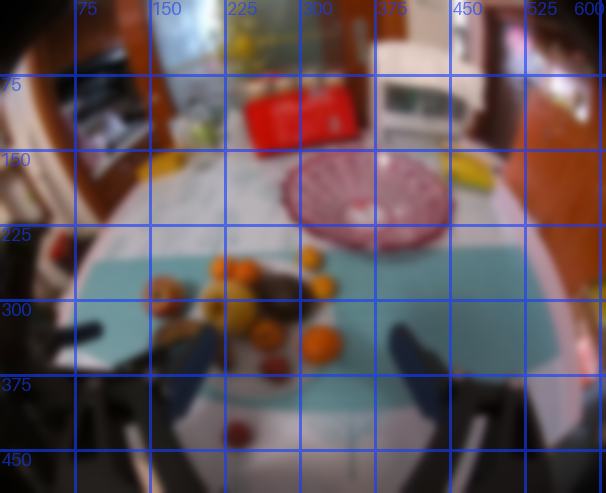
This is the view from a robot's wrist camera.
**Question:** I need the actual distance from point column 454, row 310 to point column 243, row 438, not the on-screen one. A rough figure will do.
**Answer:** The estimated distance from point column 243, row 438 to point column 454, row 310 is 12 inches.

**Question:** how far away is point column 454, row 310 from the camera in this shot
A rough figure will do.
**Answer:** Looking through the camera, point column 454, row 310 is about 10 inches away.

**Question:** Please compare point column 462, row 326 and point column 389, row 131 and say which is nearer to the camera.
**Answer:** Out of point column 462, row 326 and point column 389, row 131, closest to the camera is point column 462, row 326.

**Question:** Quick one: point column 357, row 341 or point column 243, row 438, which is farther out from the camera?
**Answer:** Of point column 243, row 438 and point column 357, row 341, the one farther from the camera is point column 357, row 341.

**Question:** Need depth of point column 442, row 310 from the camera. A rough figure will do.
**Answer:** Judging by eye, point column 442, row 310 is 11 inches from the camera.

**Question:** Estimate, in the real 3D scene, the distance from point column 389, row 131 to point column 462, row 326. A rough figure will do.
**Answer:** The Euclidean distance from point column 389, row 131 to point column 462, row 326 measures 19 inches.

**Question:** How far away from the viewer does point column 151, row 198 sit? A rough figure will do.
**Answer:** Point column 151, row 198 appears at a camera distance of 21 inches.

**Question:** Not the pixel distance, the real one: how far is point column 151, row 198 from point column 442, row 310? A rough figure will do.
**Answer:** The estimated distance from point column 442, row 310 to point column 151, row 198 is 29 inches.

